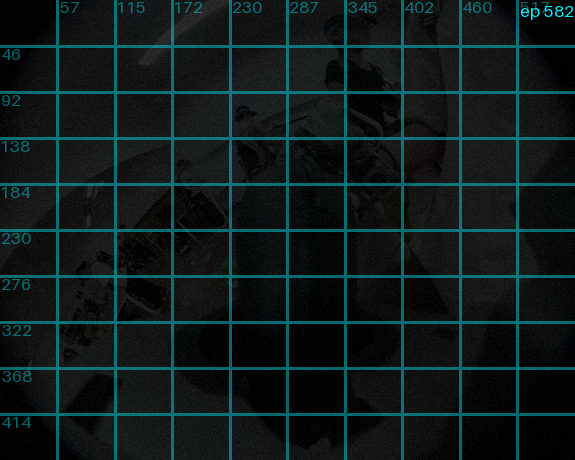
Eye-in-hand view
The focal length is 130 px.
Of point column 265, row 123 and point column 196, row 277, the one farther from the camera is point column 265, row 123.
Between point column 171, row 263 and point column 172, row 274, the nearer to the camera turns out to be point column 172, row 274.
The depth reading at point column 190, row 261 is 8 feet.
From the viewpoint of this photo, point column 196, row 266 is 7 feet away.
